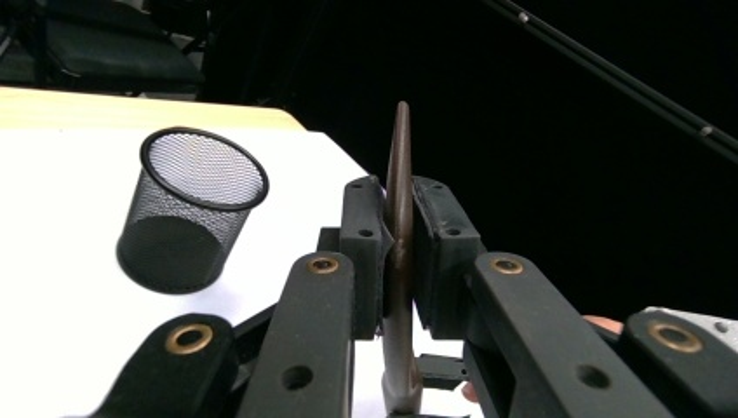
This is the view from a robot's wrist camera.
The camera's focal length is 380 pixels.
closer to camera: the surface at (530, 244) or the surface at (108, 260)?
surface at (108, 260)
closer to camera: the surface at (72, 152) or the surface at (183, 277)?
surface at (183, 277)
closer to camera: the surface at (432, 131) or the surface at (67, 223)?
surface at (67, 223)
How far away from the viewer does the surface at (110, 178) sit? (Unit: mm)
344
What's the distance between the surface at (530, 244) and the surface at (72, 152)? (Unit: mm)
1114
